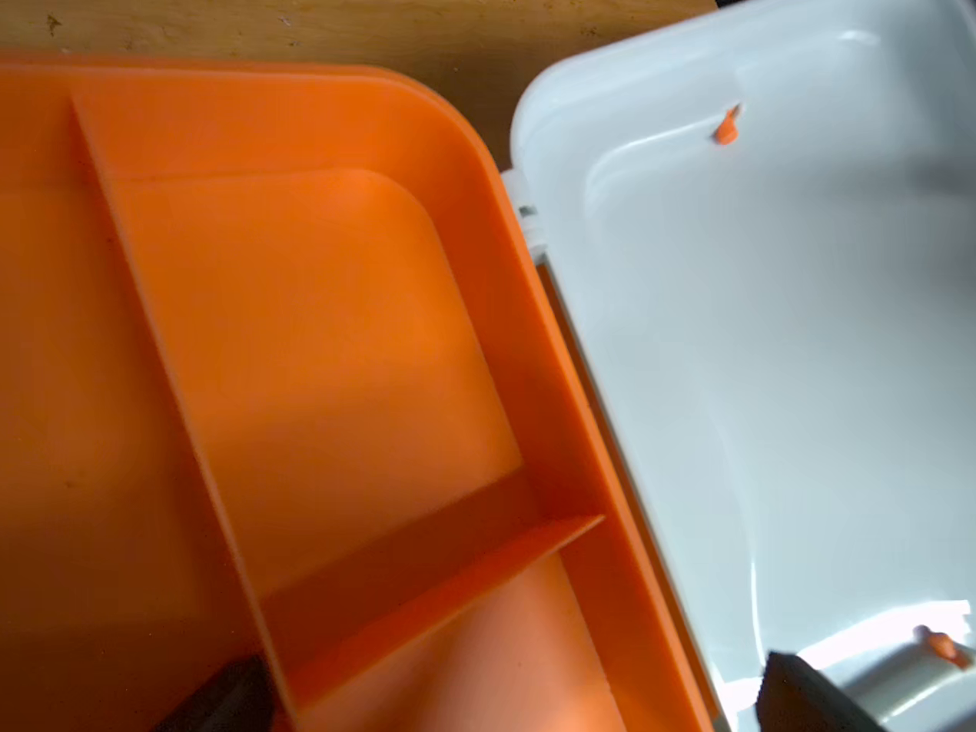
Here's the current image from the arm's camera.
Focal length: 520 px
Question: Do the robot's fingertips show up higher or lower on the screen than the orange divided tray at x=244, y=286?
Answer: Lower.

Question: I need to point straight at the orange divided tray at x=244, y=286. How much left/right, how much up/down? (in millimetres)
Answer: 59 millimeters to the left, then 55 millimeters up.

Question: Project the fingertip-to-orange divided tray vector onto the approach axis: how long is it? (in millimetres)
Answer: ~51 millimeters.

